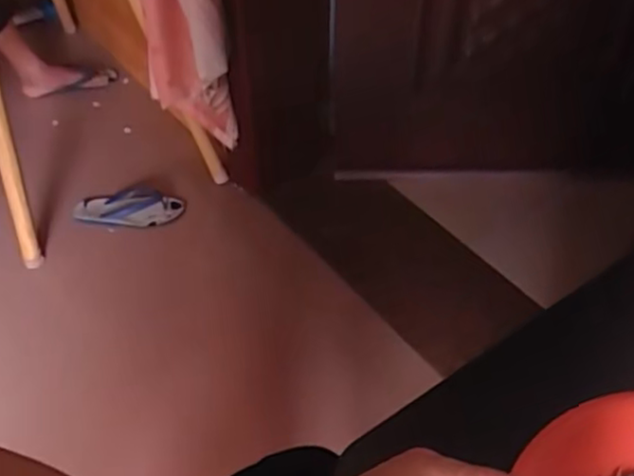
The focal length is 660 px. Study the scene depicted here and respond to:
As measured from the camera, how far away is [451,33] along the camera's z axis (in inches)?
54.71

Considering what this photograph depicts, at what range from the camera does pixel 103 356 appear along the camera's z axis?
59.18 inches

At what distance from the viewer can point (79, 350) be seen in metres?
1.509

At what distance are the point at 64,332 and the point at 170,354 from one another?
244 millimetres

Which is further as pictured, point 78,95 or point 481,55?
point 78,95

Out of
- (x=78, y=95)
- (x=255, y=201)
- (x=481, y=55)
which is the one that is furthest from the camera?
(x=78, y=95)

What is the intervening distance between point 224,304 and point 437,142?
0.658 meters

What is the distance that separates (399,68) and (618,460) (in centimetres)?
126.6

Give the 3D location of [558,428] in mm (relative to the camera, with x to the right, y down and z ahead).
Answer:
(120, 94, 321)

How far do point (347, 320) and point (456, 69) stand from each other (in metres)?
0.605

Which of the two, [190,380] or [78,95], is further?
[78,95]

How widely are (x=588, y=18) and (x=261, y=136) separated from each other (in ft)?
2.526

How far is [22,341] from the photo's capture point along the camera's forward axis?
1.527 m

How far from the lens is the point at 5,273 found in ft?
5.113

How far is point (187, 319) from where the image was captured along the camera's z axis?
1516mm

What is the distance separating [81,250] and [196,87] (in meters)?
0.494

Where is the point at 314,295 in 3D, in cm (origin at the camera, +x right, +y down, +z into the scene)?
(-0.6, 12.8, 147.1)

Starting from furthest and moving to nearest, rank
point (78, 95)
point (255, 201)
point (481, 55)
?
1. point (78, 95)
2. point (255, 201)
3. point (481, 55)

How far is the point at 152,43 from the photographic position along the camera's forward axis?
4.051 ft

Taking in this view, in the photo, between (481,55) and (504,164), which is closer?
(481,55)

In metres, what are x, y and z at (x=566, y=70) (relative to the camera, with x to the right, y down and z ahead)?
(0.548, -0.368, 1.426)

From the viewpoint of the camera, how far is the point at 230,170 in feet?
5.374

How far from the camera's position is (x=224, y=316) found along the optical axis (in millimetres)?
1514
